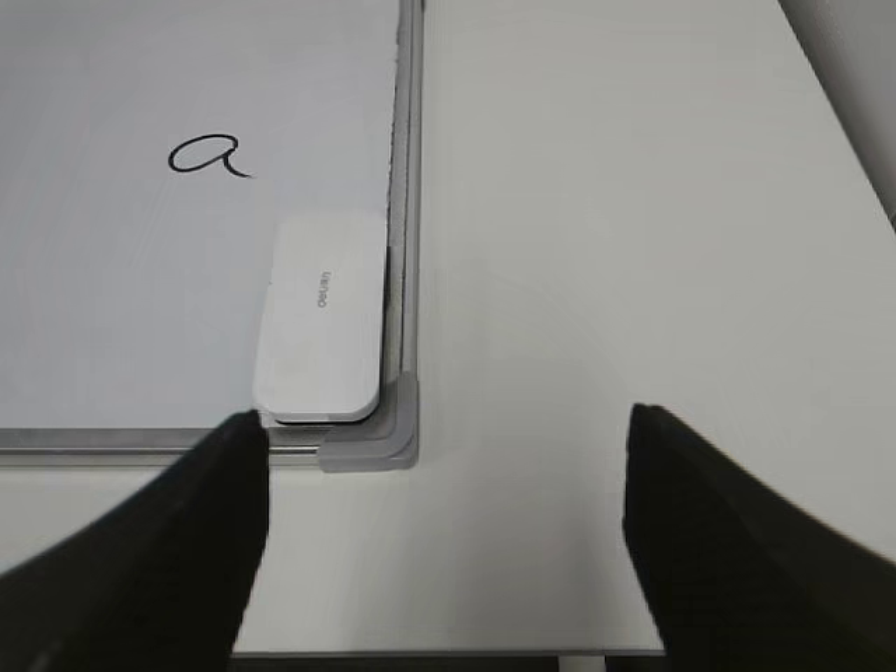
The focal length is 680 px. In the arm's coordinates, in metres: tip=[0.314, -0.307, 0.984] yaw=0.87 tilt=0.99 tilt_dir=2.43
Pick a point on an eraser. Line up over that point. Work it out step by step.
Eraser: at (325, 315)
Going straight down, the gripper lands at: (430, 634)
Gap right in the picture: about -0.057 m
Gap up in the picture: about 0.154 m
Picture right, in the arm's axes = (cos(yaw), sin(yaw)) = (cos(0.87), sin(0.87)) = (0.645, 0.764)
Picture up, in the arm's axes = (-sin(yaw), cos(yaw)) = (-0.764, 0.645)
Move = gap right * picture right + gap up * picture up = -0.057 * (0.645, 0.764) + 0.154 * (-0.764, 0.645) = (-0.154, 0.056) m
New position = tip + move = (0.314, -0.307) + (-0.154, 0.056) = (0.160, -0.251) m
Distance to move = sqrt((-0.154)^2 + 0.056^2) = 0.164 m
Already lined up (within 0.02 m)? 0.164 >= 0.02, so no
